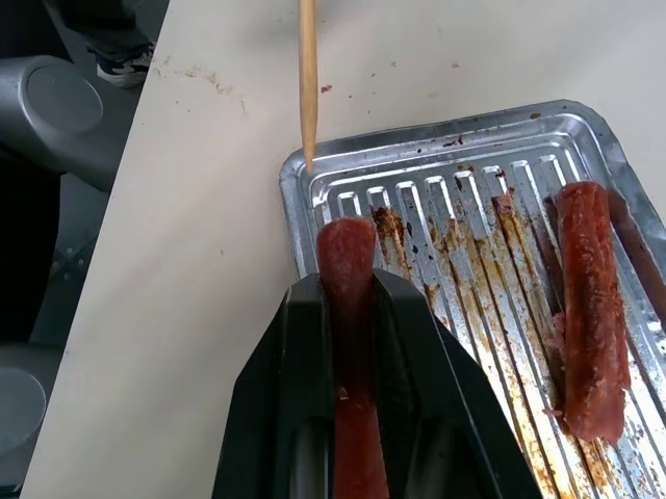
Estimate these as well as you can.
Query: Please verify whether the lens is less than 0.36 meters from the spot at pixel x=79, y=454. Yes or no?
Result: Yes
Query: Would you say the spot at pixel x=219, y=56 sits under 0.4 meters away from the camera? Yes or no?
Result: Yes
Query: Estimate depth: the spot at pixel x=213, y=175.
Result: 0.183 meters
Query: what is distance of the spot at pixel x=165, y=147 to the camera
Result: 0.185 meters
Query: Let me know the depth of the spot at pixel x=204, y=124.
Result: 0.191 meters
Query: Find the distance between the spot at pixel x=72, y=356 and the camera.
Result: 0.155 meters
